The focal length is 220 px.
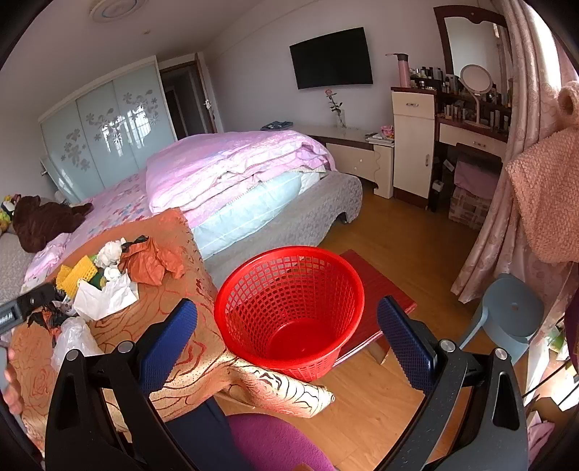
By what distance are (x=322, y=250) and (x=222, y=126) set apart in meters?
4.35

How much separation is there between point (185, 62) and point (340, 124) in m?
3.28

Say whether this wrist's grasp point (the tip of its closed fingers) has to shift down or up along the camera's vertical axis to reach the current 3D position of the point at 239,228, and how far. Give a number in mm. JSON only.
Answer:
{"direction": "up", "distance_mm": 80}

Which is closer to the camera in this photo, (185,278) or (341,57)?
(185,278)

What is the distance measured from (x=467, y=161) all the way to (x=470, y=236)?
1.537 ft

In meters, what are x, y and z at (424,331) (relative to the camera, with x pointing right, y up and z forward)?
(0.056, -0.038, 0.073)

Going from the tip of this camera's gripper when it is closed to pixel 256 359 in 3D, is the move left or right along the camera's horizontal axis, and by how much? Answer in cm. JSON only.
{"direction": "left", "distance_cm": 3.6}

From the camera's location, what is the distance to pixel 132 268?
0.862ft

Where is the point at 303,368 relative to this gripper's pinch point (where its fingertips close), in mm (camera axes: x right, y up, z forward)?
(18, -120, 107)

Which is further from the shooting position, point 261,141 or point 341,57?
point 341,57

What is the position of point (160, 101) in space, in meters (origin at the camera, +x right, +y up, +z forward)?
(-2.052, 2.217, 2.659)

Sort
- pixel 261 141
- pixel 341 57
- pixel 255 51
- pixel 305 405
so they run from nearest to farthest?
1. pixel 305 405
2. pixel 261 141
3. pixel 341 57
4. pixel 255 51

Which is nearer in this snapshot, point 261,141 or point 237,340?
point 237,340

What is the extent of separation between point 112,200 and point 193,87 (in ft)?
9.98

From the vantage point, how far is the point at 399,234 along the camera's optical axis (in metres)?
1.15

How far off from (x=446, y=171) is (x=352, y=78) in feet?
3.52

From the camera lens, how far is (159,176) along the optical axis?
855 millimetres

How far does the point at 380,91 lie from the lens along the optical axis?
1.38 m

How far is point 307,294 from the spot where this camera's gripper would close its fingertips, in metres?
0.29

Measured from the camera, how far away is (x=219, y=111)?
366.9 cm

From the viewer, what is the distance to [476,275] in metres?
0.58

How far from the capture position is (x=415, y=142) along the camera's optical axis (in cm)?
109.7

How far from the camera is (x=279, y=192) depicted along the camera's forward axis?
98.3 centimetres

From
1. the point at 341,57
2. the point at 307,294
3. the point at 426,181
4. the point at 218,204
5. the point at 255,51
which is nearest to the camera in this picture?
the point at 307,294

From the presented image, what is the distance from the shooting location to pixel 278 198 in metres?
0.98

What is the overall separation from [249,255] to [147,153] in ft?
10.75

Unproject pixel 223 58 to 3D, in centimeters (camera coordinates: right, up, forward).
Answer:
(-103.4, 291.7, 262.5)
